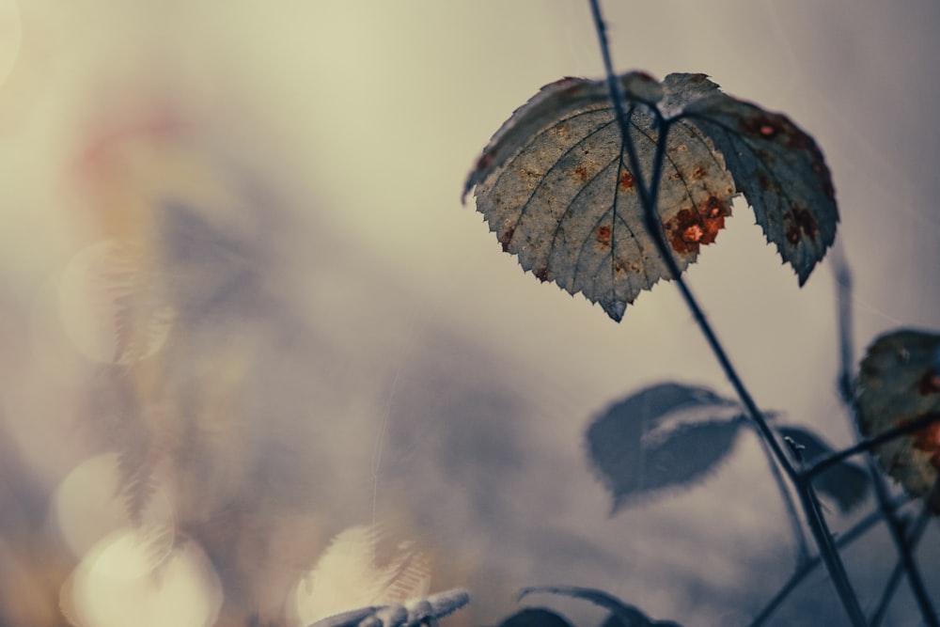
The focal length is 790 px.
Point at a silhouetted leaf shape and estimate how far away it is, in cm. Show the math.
Pixel: (600, 202)
Opposite edges: (464, 188), (828, 177)
Size in the image = √((828 - 464)² + (188 - 177)²) = 364 px
Real size ≈ 8.5 cm
Depth = focal length × real size / size in the image = 790 × 8.5 / 364 = 18.4 cm
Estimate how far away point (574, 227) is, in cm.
18.8
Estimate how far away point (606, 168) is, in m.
0.185
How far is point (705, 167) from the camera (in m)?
0.185
